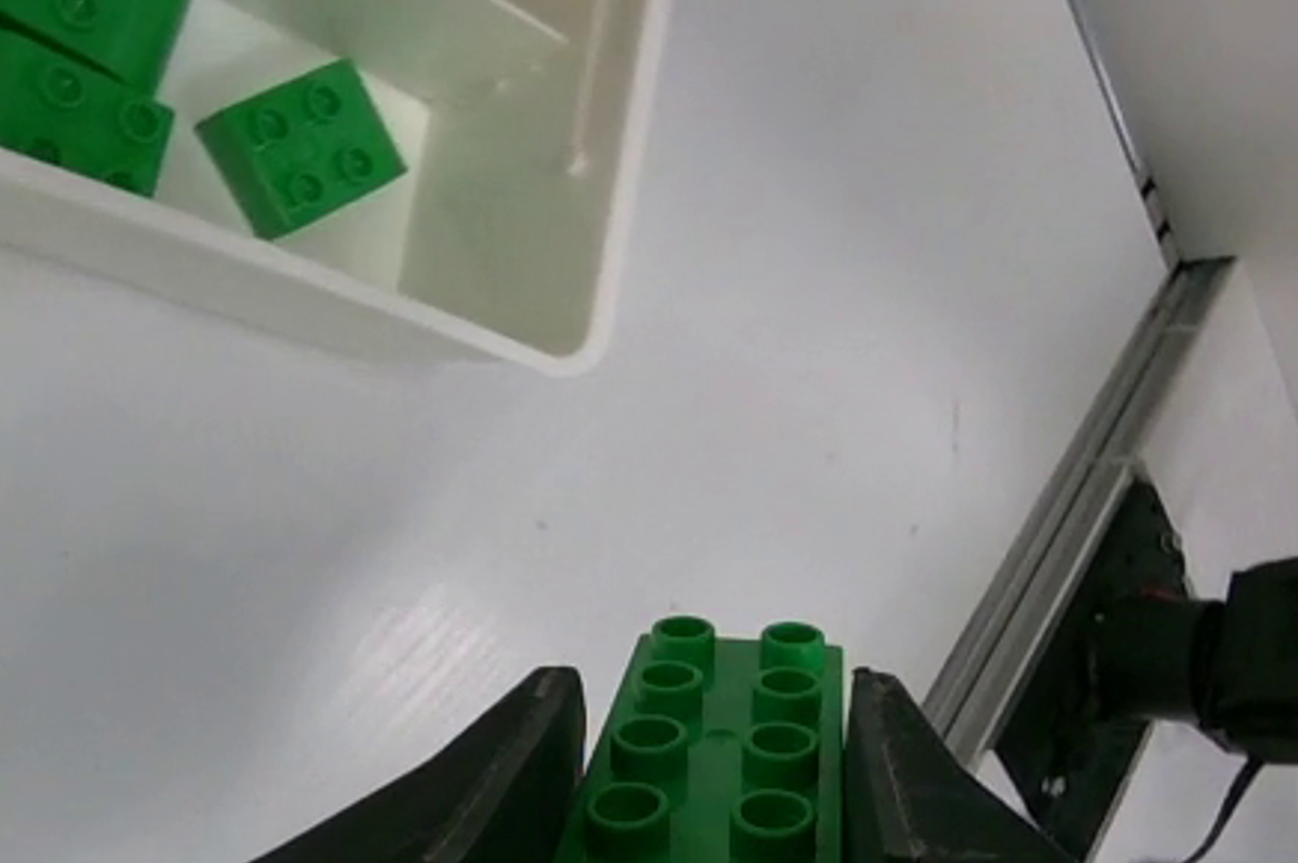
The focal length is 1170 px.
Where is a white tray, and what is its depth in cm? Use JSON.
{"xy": [495, 10], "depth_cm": 28.2}
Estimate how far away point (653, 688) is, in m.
0.154
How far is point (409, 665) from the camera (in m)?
0.341
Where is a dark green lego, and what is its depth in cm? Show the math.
Position in the image: (302, 150)
Edge pixels: (230, 185), (377, 111)
Apparent span = sqrt((377 - 230)^2 + (185 - 111)^2) = 165 px
True span ≈ 4.3 cm
Depth = focal length * true span / apparent span = 1170 * 4.3 / 165 = 30.5 cm
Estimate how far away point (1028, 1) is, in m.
0.570
